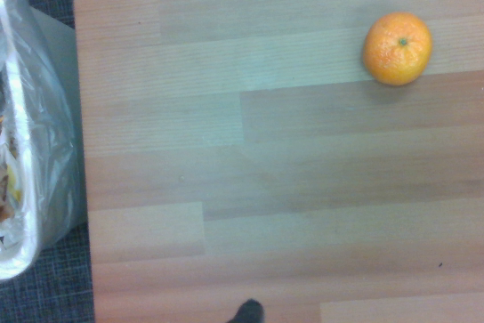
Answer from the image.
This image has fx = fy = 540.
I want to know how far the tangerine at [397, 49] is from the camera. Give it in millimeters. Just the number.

393

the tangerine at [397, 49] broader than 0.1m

no

